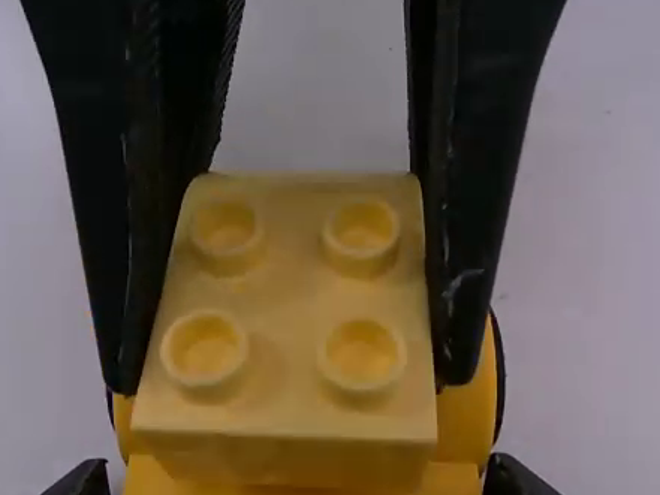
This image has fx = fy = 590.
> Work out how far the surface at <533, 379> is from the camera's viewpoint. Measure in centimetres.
11.9
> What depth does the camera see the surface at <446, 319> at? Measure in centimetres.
6.7
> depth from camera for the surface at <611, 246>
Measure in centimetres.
14.3
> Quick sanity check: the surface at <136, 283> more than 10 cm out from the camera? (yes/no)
No
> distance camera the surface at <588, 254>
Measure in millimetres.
141
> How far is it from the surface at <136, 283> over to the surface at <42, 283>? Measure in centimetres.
7.8
